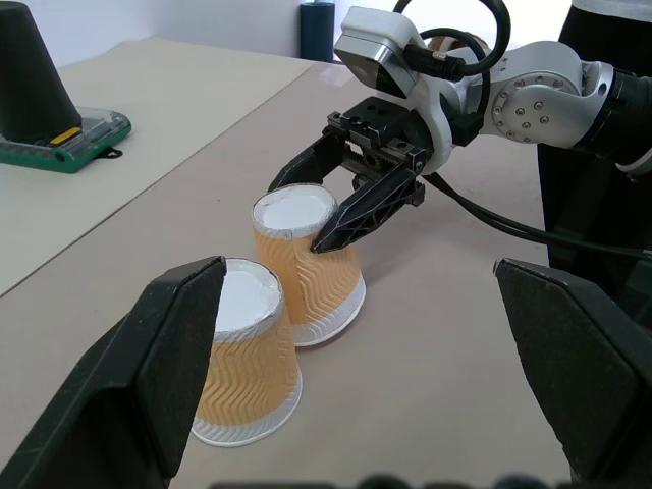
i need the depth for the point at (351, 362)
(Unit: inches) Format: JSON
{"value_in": 10.0}
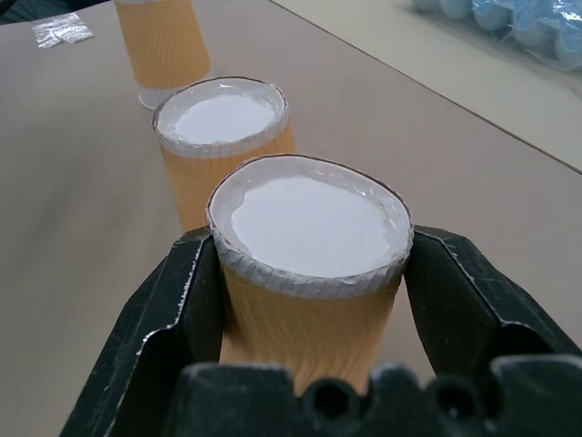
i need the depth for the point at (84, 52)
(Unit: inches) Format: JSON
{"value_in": 16.6}
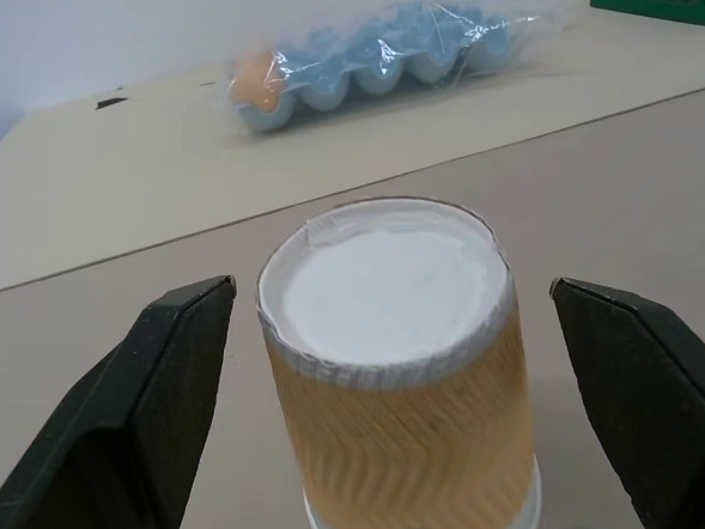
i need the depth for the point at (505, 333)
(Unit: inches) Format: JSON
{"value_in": 3.4}
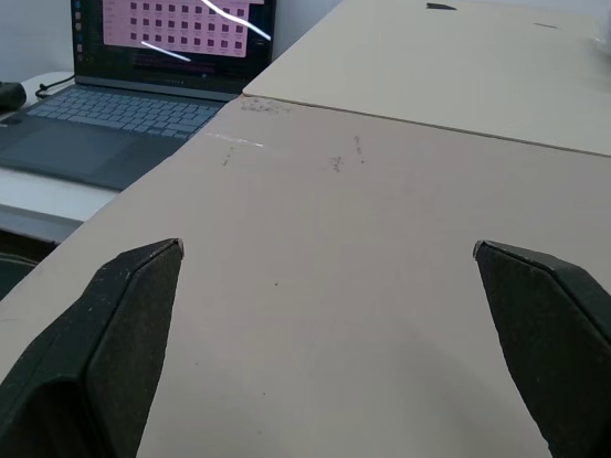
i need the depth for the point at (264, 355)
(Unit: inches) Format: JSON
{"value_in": 5.2}
